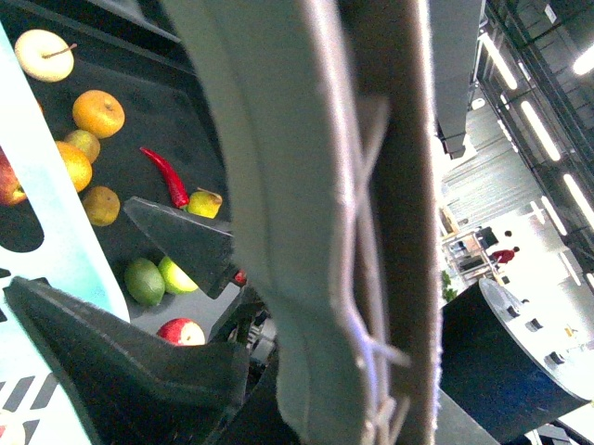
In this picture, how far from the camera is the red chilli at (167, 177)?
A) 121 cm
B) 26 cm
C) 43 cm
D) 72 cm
D) 72 cm
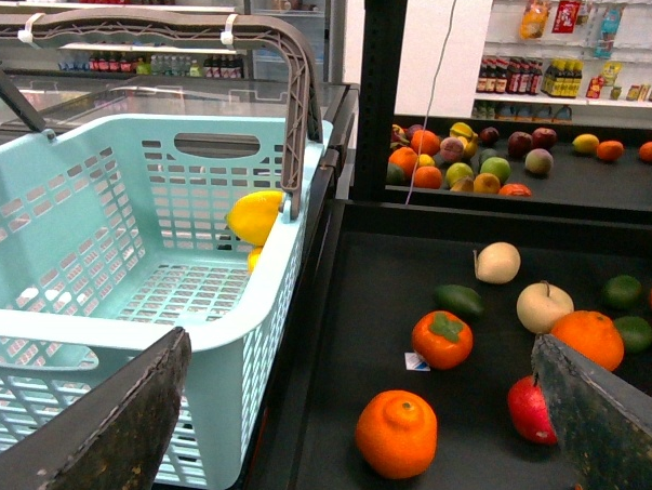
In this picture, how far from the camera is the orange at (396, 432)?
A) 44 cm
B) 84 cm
A) 44 cm
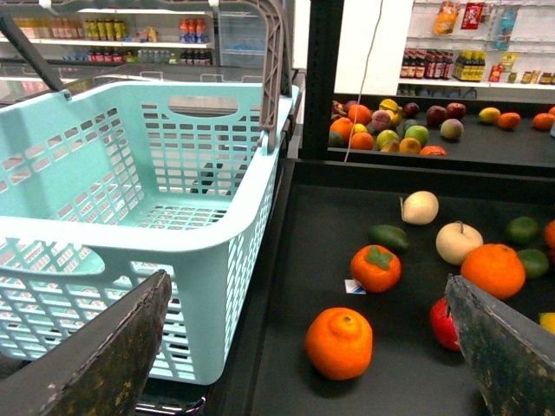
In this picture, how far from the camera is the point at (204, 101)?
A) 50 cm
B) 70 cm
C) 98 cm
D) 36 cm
A) 50 cm
